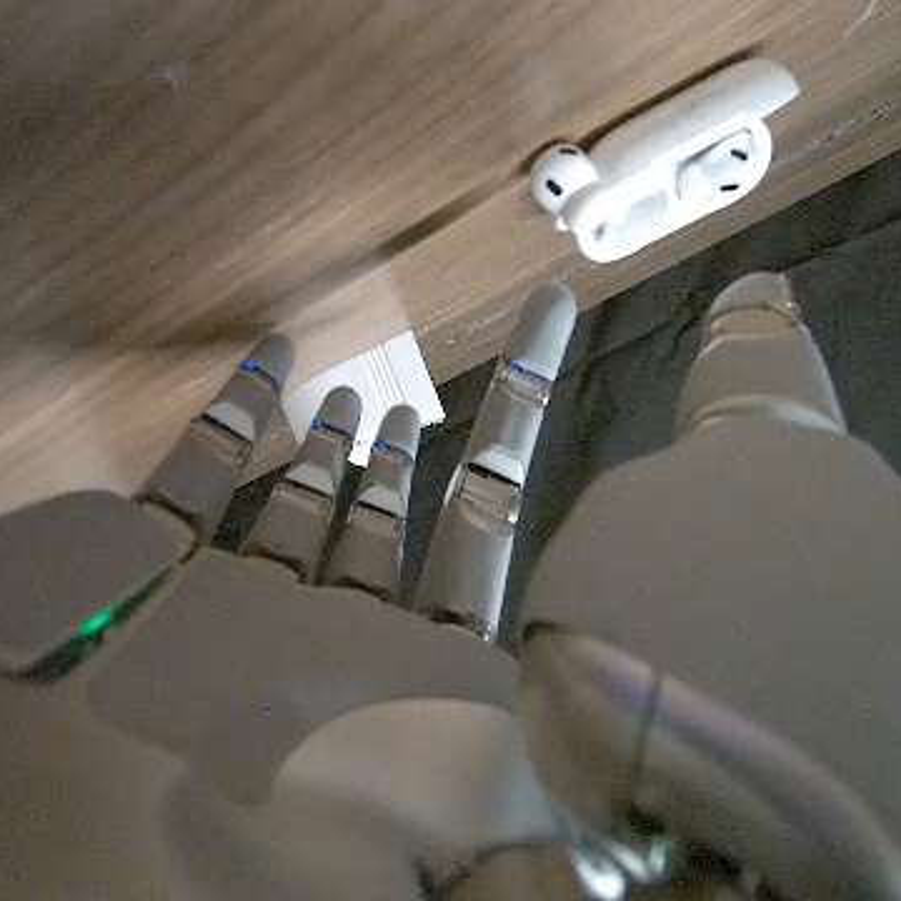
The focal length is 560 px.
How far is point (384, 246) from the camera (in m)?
0.165
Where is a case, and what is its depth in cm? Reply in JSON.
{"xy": [669, 153], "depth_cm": 15.4}
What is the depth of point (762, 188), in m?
0.375
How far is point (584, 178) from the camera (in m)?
0.155
